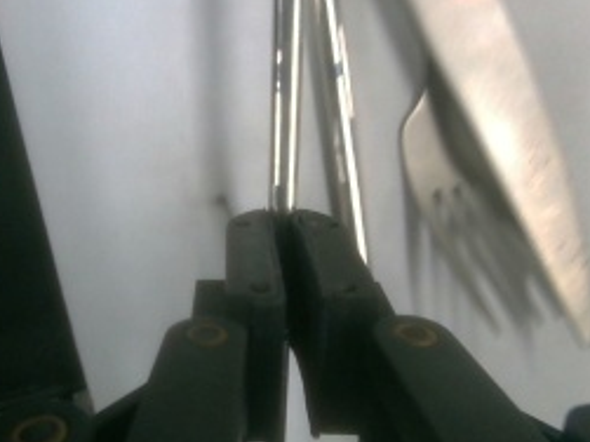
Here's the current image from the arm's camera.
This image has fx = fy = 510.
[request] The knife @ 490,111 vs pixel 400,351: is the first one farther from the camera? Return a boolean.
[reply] true
